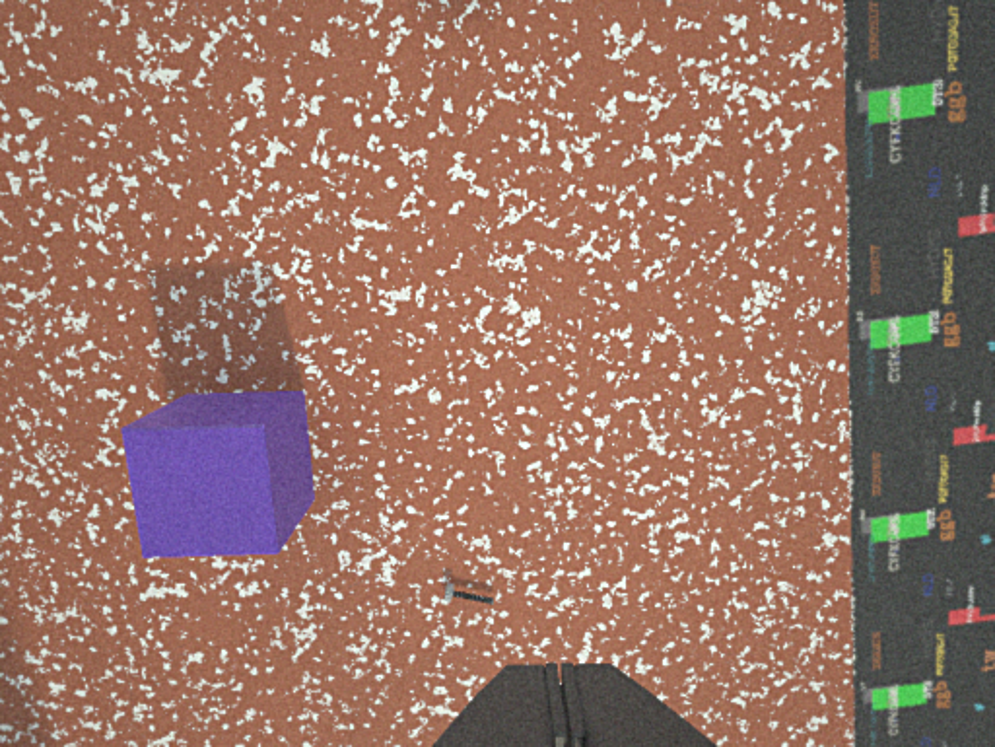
How much does the wrist need to advance for the fingertips to be even with the block @ [220, 473]?
1: 8.8 centimeters
2: 5.2 centimeters
1: 8.8 centimeters
Work out how far left or right the block @ [220, 473] is from the claw.
1: 9.9 centimeters to the right
2: 9.9 centimeters to the left
2: 9.9 centimeters to the left
I need to know whether the bolt @ [465, 596] is less than 7 centimeters from the hand's fingertips.
1: Yes
2: No
2: No
Report fingertip-to-surface at [521, 74] range.
1: 83.6 centimeters
2: 39.7 centimeters
3: 18.9 centimeters
3: 18.9 centimeters
I want to point straight at the surface at [113, 265]. In my camera view, up or down?
1: down
2: up
2: up
Do you need to move left to be aligned with the surface at [325, 611]?
1: Yes
2: No
1: Yes
How far does the surface at [113, 265] sit to either side of the jaws?
1: 15.1 centimeters to the right
2: 15.1 centimeters to the left
2: 15.1 centimeters to the left
